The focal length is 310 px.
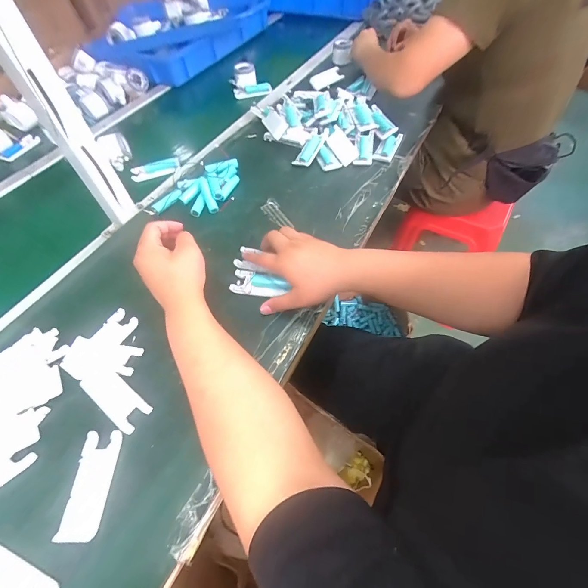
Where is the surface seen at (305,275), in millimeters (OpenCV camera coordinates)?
(16, -26, 431)

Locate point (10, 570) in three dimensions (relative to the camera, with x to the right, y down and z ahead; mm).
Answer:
(-288, 281, 318)

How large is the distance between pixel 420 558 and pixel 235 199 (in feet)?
1.93

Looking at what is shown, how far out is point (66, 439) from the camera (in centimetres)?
38.4

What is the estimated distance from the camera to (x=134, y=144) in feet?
3.15

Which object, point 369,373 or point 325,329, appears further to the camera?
point 325,329

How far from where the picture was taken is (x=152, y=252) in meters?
0.41

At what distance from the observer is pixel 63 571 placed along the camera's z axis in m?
0.32

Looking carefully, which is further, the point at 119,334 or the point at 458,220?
the point at 458,220

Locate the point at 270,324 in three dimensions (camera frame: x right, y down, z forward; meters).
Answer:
(-0.035, 0.044, 0.458)

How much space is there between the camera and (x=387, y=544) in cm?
23.1

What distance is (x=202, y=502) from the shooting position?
344 mm

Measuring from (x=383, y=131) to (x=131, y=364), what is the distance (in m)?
0.66

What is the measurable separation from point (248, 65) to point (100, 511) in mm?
1018

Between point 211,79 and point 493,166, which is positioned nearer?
point 493,166

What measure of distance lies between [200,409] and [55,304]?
1.062ft

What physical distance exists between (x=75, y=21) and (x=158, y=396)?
1355mm

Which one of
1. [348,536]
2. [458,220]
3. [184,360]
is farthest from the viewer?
[458,220]

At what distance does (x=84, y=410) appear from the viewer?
1.300 feet

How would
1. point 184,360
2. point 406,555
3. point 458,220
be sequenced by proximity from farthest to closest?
1. point 458,220
2. point 184,360
3. point 406,555

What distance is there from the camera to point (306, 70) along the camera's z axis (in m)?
0.92

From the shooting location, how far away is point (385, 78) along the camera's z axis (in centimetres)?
85.0

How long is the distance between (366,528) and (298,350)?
0.23 m
